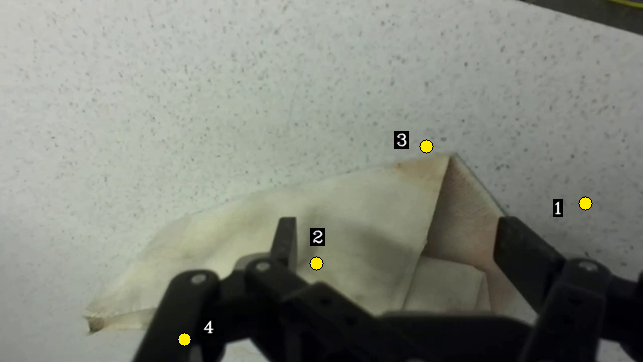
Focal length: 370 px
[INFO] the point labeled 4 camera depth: 85 millimeters
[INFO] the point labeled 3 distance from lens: 196 millimeters
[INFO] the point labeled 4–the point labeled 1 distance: 192 millimeters
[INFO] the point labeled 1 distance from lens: 184 millimeters
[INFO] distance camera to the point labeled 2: 207 millimeters
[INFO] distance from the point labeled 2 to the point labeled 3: 88 millimeters
